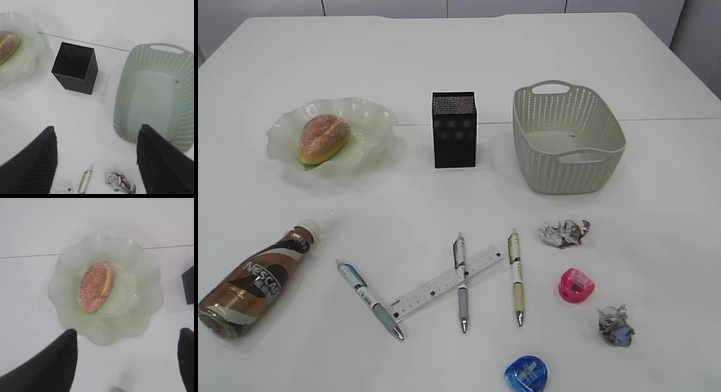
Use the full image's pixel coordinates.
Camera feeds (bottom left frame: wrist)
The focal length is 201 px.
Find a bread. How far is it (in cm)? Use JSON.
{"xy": [96, 285], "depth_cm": 38.1}
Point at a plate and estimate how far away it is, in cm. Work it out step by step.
Position in the image: (144, 288)
Endpoints: (56, 264), (155, 312)
Apparent size = sqrt((155 - 56)^2 + (312 - 264)^2) = 110 px
True size ≈ 21.5 cm
Distance from the camera = focal length * true size / apparent size = 201 * 21.5 / 110 = 39.3 cm
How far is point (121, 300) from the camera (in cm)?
43.5
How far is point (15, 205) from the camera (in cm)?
46.4
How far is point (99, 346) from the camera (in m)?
0.42
